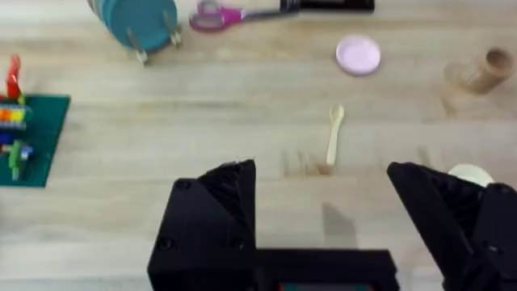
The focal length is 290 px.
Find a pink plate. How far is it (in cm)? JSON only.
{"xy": [358, 55], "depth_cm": 53.2}
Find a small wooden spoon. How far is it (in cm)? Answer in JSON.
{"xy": [334, 135], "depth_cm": 48.0}
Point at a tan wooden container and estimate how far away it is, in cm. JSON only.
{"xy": [487, 69], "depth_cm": 46.6}
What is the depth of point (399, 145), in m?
0.476
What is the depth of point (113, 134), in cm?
47.8
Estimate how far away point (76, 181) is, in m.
0.451
